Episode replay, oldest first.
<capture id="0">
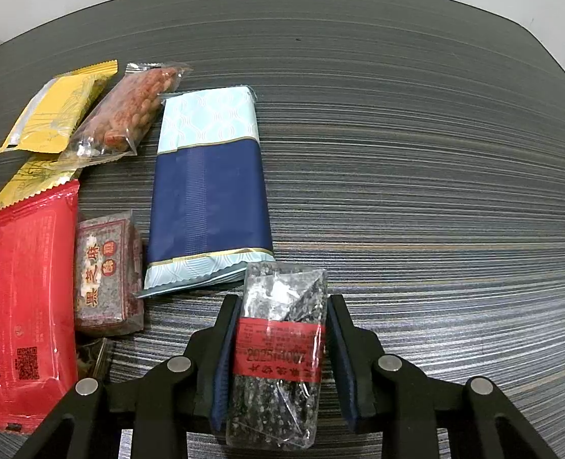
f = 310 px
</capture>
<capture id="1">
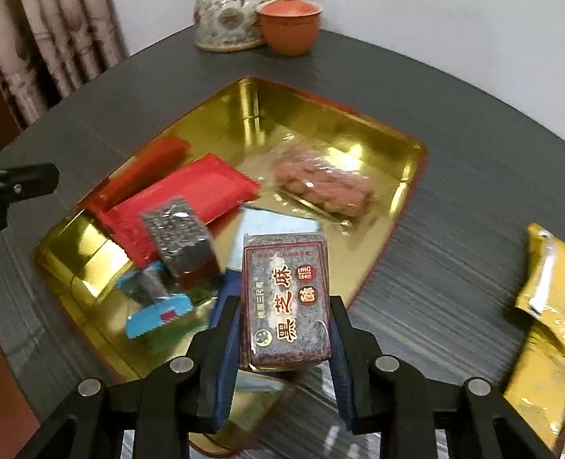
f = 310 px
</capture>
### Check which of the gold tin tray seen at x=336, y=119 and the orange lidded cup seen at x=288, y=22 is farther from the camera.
Farther: the orange lidded cup

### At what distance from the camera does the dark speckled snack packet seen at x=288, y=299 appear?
I'd estimate 107 millimeters.

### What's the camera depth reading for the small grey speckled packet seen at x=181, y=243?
Looks like 152 millimeters.

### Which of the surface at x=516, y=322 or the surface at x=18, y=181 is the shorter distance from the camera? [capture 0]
It looks like the surface at x=516, y=322 is nearer.

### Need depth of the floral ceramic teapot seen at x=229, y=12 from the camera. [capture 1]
That's 348 millimeters.

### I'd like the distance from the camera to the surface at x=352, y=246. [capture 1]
Around 216 millimeters.

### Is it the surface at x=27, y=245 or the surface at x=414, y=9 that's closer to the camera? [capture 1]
The surface at x=27, y=245, I think.

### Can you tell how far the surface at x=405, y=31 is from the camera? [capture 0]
246 millimeters or so.

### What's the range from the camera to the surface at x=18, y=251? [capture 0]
It's roughly 104 millimeters from the lens.

